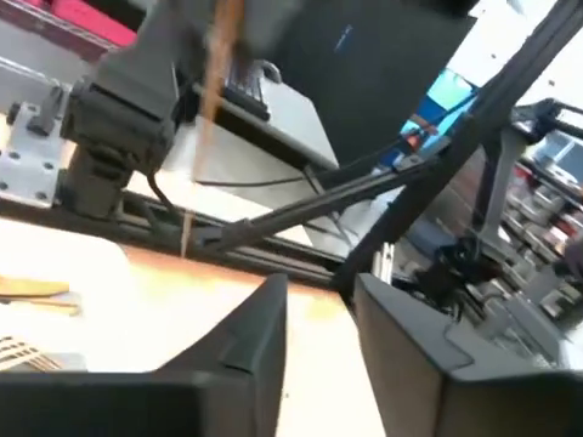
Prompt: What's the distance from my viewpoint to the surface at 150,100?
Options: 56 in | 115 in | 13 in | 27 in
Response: 13 in

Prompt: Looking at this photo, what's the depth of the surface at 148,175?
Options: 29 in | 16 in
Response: 16 in

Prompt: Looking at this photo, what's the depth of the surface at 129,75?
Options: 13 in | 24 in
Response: 13 in

